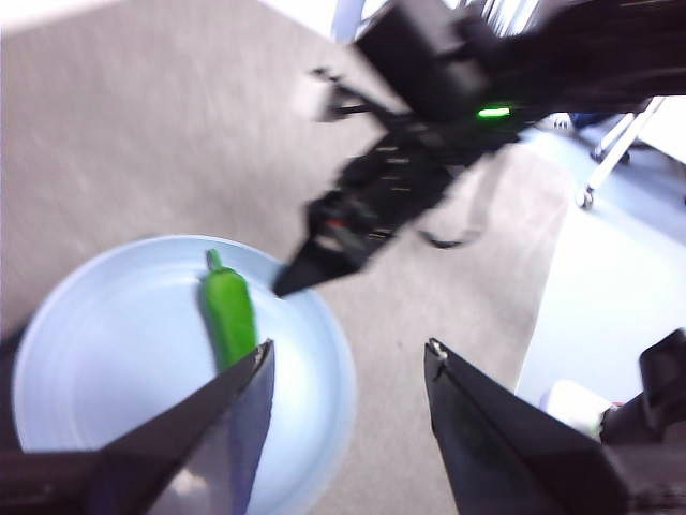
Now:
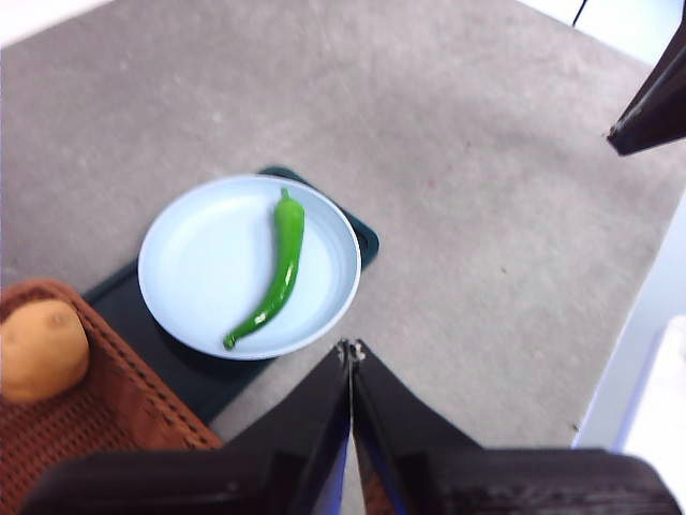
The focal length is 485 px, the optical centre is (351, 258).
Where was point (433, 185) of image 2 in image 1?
hidden
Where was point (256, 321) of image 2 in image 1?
hidden
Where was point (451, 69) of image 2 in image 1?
[340, 139]
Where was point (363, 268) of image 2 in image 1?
hidden
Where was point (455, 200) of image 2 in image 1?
hidden
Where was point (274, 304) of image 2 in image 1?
hidden
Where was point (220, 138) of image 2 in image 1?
[87, 208]
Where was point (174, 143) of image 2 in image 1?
[29, 213]
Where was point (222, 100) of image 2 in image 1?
[91, 164]
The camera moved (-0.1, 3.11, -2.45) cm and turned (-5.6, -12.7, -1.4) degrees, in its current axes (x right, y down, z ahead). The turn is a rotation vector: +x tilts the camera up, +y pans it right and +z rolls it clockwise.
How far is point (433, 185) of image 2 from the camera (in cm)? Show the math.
In image 1: hidden, so can't triangulate
Depth ≈ 57.0 cm
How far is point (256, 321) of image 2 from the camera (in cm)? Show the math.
In image 1: hidden, so can't triangulate
Depth ≈ 43.6 cm
